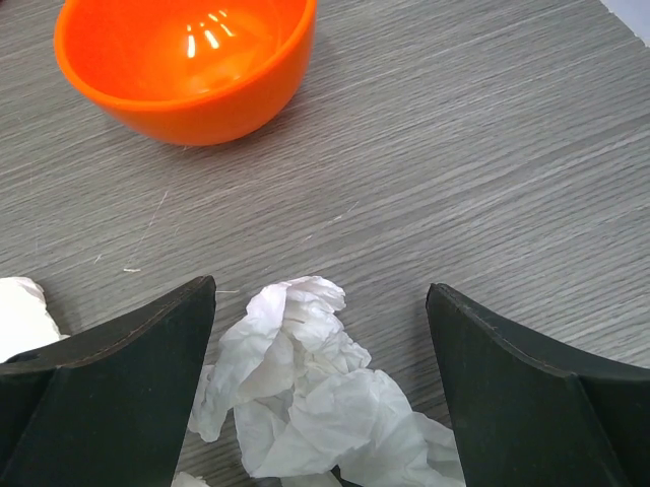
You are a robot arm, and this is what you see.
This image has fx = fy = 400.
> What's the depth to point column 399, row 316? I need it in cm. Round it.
about 16cm
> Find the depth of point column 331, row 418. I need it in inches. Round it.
about 5in
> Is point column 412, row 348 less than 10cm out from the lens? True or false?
false
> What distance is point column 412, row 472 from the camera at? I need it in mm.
about 122mm
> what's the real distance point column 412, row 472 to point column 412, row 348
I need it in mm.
about 44mm
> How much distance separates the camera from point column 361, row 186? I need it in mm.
about 185mm
